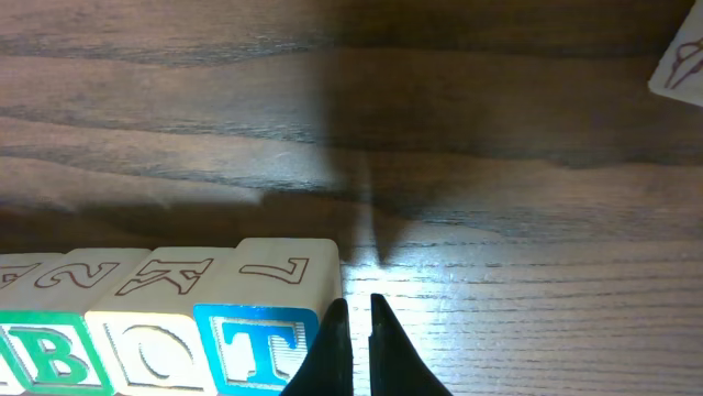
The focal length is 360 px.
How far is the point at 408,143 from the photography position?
3.60 inches

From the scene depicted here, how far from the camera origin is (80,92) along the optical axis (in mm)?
97

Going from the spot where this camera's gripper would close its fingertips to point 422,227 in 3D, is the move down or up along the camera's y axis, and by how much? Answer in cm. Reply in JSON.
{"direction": "up", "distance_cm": 2.6}

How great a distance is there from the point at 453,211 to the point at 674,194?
5.4 centimetres

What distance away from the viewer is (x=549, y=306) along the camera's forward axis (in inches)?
4.14

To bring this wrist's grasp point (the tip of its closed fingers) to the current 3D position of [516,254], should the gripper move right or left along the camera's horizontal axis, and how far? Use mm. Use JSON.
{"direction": "right", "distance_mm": 48}

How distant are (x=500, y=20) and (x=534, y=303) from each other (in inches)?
3.10

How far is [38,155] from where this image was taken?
0.106 meters

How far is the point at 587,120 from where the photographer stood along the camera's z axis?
0.276ft

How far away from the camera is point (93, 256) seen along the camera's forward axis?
112mm

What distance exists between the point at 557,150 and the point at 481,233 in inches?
1.12

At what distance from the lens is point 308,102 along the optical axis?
0.297 ft

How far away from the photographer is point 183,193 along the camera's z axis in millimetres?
105

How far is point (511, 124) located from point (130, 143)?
10.3 centimetres

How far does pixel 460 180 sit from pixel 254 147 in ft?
0.183

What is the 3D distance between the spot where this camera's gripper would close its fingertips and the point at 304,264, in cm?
2.0

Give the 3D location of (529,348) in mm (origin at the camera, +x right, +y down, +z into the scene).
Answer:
(58, 48, 112)

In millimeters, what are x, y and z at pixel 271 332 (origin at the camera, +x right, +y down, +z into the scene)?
(-18, 32, 83)

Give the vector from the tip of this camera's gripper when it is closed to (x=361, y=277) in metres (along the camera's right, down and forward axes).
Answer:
(0.004, -0.010, 0.014)

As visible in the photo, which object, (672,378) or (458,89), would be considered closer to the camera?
(458,89)

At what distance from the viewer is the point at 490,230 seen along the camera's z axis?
0.098 metres

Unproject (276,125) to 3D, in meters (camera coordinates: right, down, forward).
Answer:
(-0.019, -0.019, 0.094)

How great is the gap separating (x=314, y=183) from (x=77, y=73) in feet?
0.229

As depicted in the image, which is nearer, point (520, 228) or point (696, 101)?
point (696, 101)
